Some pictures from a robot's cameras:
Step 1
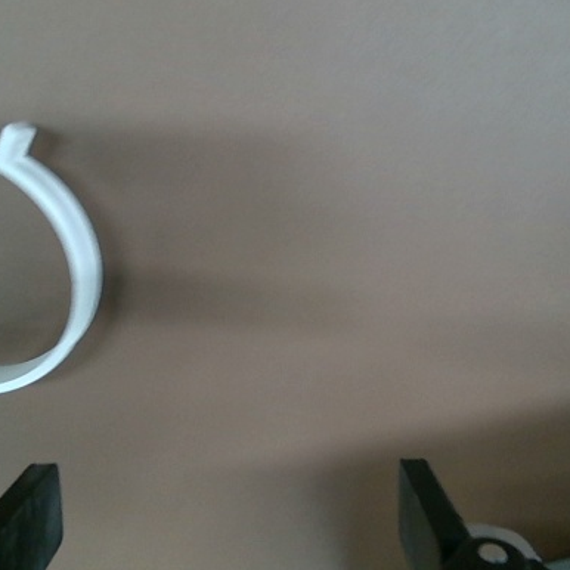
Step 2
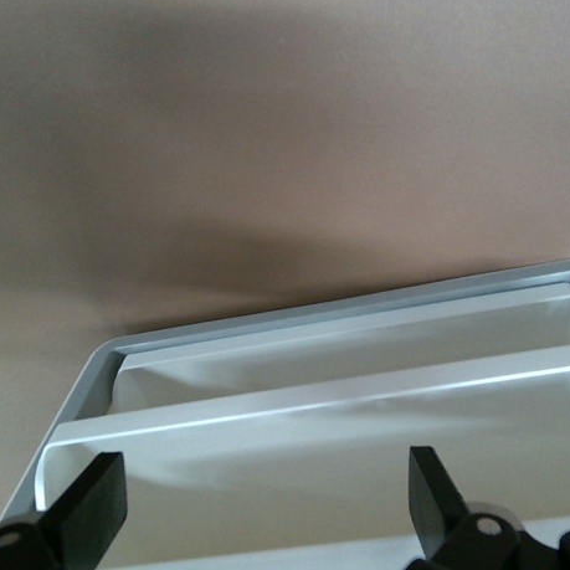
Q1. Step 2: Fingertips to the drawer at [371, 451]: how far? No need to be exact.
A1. The drawer at [371, 451] is located 2 in from the end effector's fingertips.

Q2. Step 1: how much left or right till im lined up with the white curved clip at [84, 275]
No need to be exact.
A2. The lateral move that lines the hand up with the white curved clip at [84, 275] is 4 in left.

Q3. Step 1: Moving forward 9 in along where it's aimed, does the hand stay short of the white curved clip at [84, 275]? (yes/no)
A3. no

